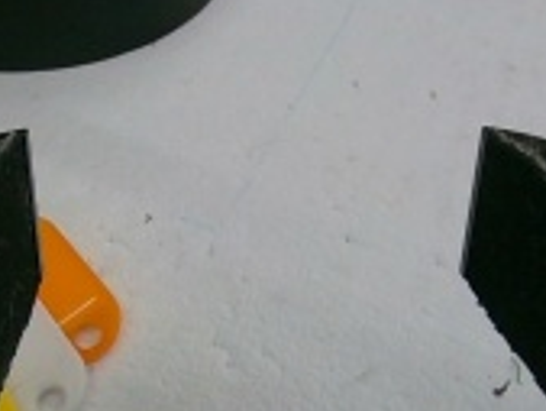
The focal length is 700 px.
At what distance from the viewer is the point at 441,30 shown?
0.270 m

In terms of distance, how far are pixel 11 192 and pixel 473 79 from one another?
0.625ft

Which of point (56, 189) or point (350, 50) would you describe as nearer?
point (56, 189)

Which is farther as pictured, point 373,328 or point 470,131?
point 470,131

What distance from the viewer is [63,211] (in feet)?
0.638

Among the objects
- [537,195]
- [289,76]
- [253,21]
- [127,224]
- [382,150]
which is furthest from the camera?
[253,21]

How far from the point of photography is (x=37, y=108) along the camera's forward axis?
8.83 inches

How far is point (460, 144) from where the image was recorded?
227 mm

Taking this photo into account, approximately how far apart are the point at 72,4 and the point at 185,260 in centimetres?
9.7

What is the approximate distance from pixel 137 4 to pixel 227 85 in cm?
4.1

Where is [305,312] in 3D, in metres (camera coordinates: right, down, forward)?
(0.008, 0.027, 0.178)

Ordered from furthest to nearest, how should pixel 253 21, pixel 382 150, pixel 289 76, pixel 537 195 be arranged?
pixel 253 21 > pixel 289 76 > pixel 382 150 > pixel 537 195

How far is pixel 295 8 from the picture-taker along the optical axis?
10.82 inches

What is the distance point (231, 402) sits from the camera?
159mm

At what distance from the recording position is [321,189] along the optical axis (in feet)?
0.683

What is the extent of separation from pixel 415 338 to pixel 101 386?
76 mm

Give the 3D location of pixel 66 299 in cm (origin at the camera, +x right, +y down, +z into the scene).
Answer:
(-5.0, 2.3, 16.7)

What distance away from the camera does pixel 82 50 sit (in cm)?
23.6

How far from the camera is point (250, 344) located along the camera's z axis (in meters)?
0.170

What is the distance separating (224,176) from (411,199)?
0.055 metres

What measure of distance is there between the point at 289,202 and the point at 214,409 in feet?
0.223

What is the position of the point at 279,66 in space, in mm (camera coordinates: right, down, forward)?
(2, -49, 248)
